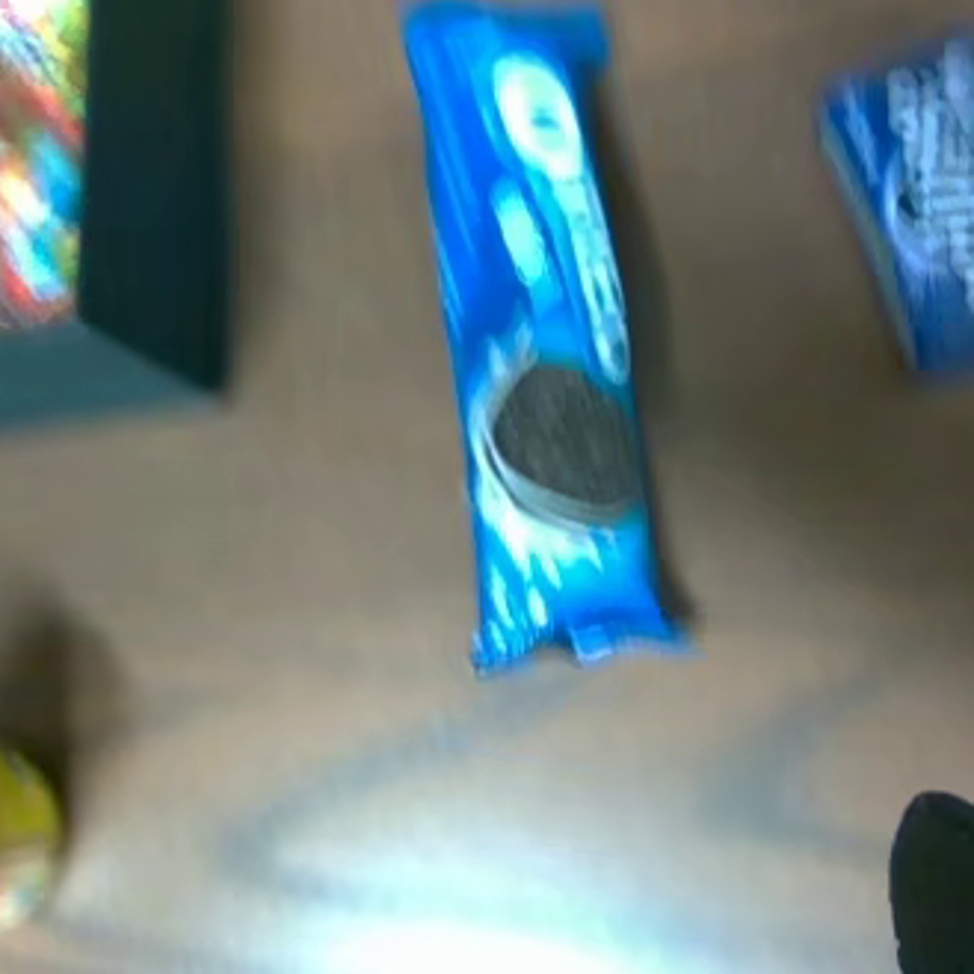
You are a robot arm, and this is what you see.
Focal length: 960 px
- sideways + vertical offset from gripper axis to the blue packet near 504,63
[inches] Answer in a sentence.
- Lining the jaws up with the blue packet near 504,63 requires a translation of 0.9 inches to the right and 3.0 inches up.
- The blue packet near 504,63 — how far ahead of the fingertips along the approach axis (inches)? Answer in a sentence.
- The gripper's remaining advance to be level with the blue packet near 504,63 is 8.1 inches.
